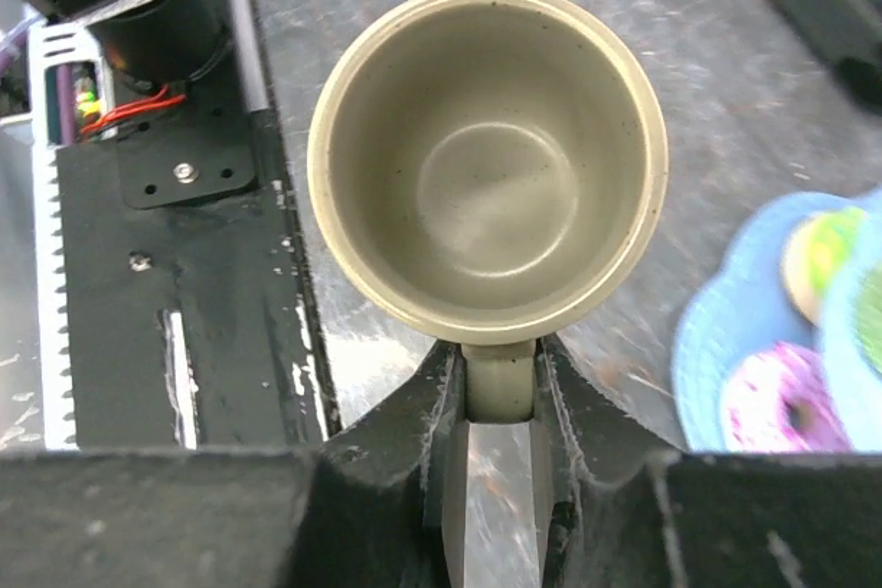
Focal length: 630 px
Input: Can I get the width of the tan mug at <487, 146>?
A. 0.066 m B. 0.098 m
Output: A.
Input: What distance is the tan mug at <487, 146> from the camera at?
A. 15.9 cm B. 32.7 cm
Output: A.
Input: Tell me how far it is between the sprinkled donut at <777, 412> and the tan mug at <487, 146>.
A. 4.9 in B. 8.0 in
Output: B.
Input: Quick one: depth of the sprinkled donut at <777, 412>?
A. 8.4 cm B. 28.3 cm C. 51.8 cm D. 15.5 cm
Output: B.
